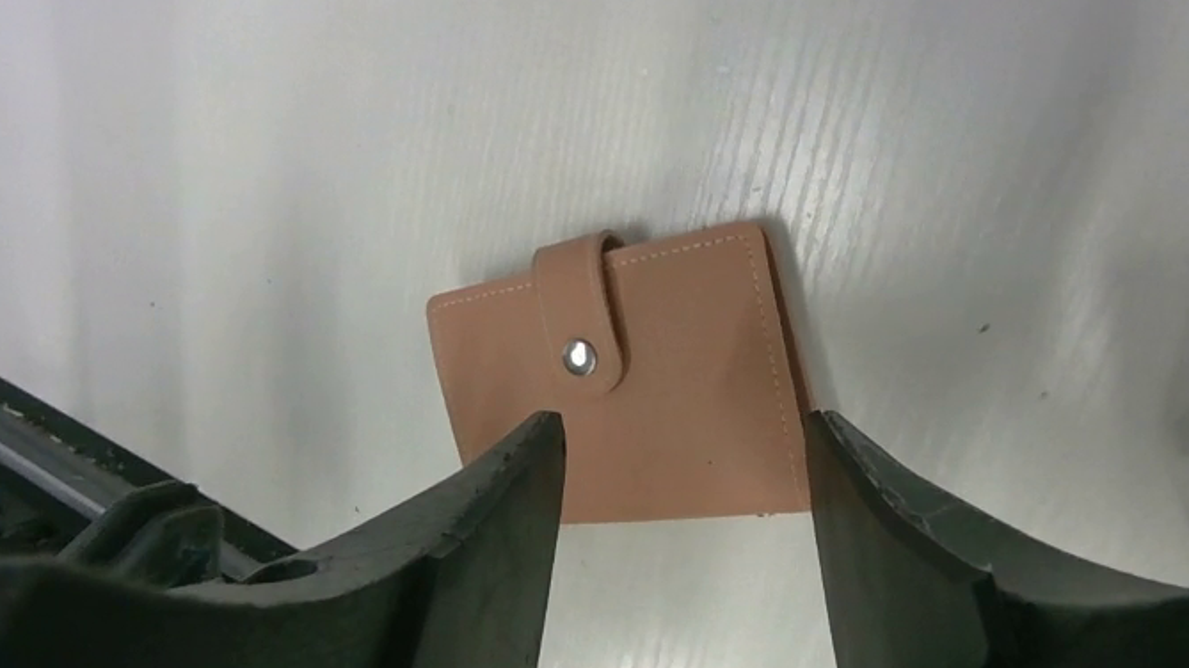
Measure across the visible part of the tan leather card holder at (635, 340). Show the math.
True size: about 8.0 cm
Edge pixels: (608, 232), (630, 521)
Size in pixels = sqrt((630 - 608)^2 + (521 - 232)^2) = 290 px
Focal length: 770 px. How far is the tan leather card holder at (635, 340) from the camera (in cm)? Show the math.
Depth = focal length * true size / size in pixels = 770 * 8.0 / 290 = 21.2 cm
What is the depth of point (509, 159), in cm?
22.4
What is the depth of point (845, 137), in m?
0.184
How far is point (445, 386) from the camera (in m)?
0.224
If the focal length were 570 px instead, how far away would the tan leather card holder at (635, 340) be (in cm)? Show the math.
Depth = focal length * true size / size in pixels = 570 * 8.0 / 290 = 15.7 cm
